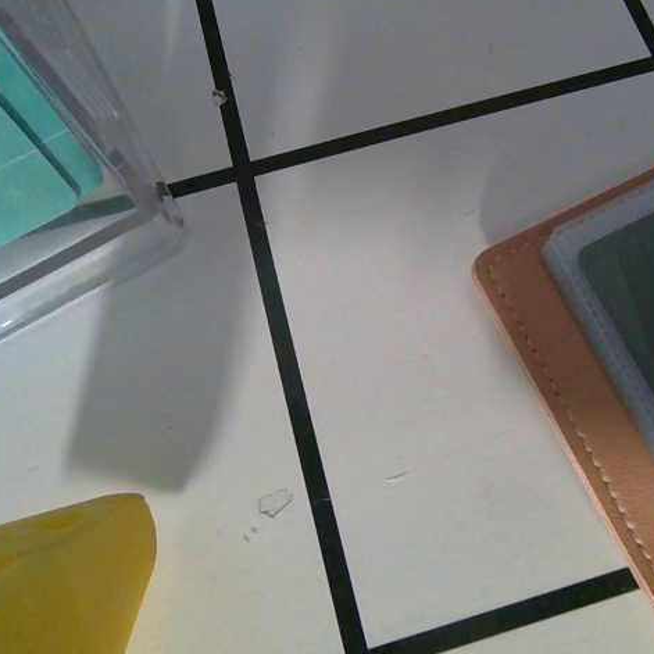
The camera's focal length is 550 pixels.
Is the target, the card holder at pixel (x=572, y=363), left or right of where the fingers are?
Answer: right
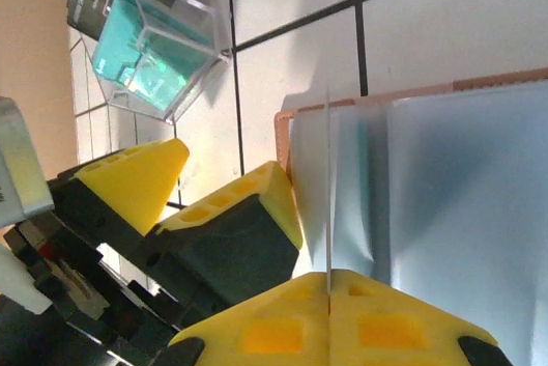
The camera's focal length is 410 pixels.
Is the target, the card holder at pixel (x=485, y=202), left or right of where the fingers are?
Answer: right
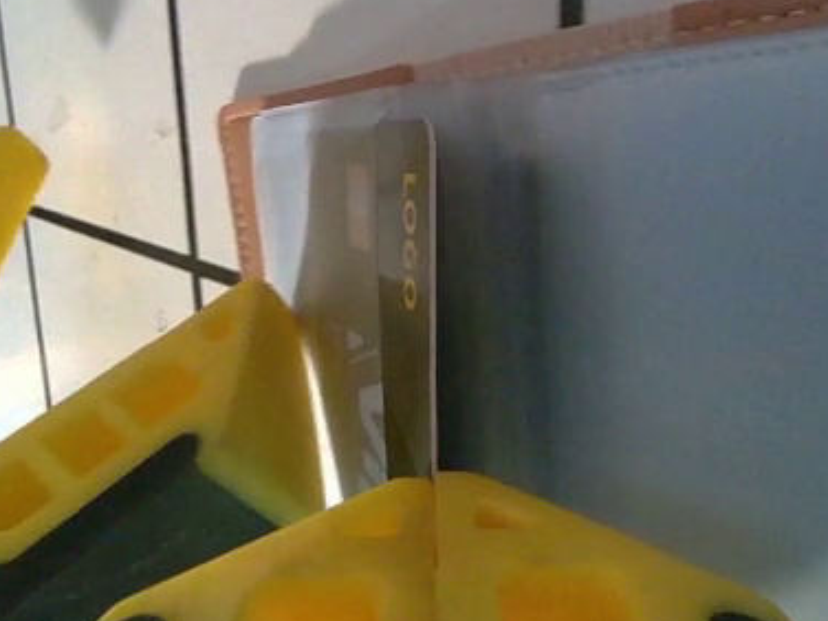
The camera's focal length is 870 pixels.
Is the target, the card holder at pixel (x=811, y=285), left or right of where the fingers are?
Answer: right
